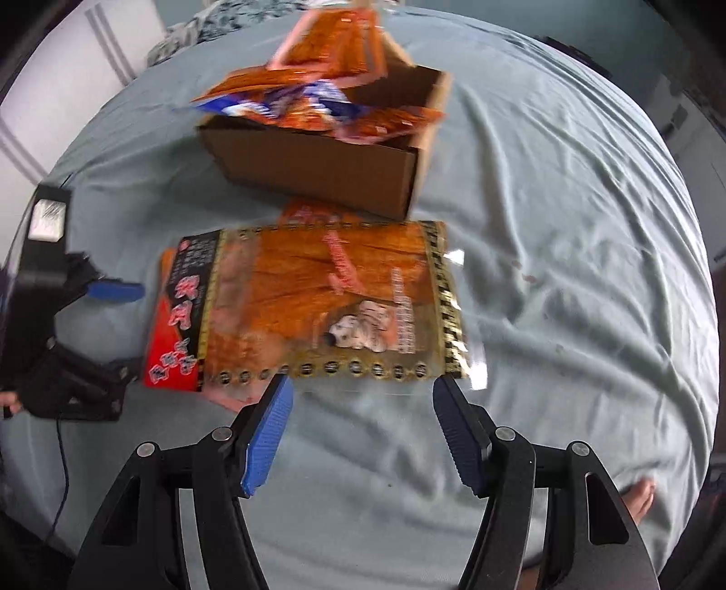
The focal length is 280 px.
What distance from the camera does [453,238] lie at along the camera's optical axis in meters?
0.233

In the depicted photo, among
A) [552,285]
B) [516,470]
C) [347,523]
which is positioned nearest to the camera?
[516,470]

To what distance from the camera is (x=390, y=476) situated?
178 mm

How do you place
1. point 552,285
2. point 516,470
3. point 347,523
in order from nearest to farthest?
1. point 516,470
2. point 347,523
3. point 552,285

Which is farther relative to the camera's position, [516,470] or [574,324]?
[574,324]

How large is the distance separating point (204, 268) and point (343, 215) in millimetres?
131

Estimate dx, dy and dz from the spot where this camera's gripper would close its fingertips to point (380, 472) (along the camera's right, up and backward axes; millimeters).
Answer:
(12, -84, -51)

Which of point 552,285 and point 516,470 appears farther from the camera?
point 552,285

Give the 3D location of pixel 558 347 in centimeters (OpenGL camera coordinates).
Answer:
(16.7, -3.5, -19.8)

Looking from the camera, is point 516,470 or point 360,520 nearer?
point 516,470

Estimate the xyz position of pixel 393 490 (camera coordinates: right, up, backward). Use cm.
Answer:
(2.2, -13.2, -17.2)

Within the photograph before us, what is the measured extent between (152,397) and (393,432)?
21.0 centimetres

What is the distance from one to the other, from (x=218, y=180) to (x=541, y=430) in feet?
1.252

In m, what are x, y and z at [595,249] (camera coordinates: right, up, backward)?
(0.262, 0.065, -0.234)

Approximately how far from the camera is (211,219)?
24.2 centimetres

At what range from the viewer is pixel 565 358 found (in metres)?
0.192

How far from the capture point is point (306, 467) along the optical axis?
0.189m

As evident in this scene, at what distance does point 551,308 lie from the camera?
21.7 centimetres

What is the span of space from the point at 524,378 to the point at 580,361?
0.059 metres

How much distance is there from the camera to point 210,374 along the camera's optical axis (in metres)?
0.188

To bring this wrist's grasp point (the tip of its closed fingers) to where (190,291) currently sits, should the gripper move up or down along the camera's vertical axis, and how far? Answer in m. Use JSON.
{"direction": "up", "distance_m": 0.050}

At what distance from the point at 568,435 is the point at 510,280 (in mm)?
145

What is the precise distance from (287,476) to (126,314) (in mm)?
218

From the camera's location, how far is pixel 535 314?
21.7cm

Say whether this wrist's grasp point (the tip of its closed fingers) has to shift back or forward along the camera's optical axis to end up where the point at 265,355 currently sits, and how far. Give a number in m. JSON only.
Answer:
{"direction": "forward", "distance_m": 0.064}

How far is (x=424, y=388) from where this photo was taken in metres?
0.203

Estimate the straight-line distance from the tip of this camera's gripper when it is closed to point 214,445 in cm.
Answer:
7.4
